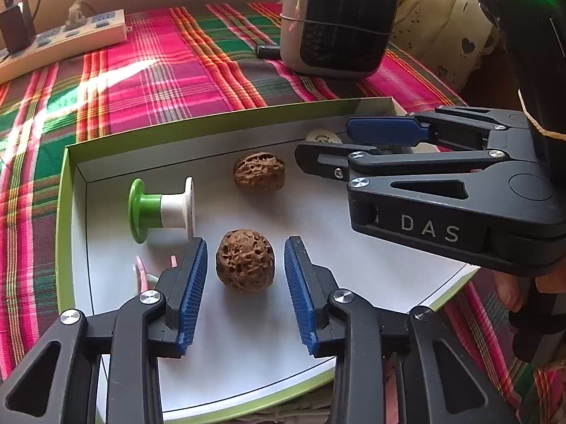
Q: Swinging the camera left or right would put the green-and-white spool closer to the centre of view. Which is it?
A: Left.
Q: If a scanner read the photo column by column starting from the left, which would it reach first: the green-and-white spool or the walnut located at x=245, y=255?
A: The green-and-white spool.
